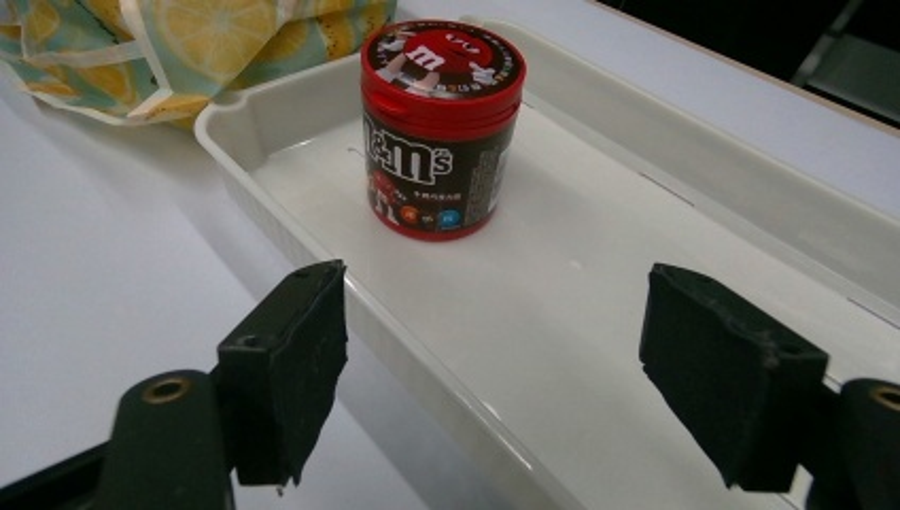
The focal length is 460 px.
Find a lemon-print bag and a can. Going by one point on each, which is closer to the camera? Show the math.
Lemon-print bag: pixel (126, 60), depth ≈ 21.7 cm
Can: pixel (442, 79), depth ≈ 16.6 cm
Comparison: 16.6 < 21.7
Closer: can
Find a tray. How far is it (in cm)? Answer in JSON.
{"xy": [495, 313], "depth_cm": 19.5}
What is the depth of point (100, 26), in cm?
22.2
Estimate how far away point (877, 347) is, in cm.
20.2
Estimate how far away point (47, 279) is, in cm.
19.0
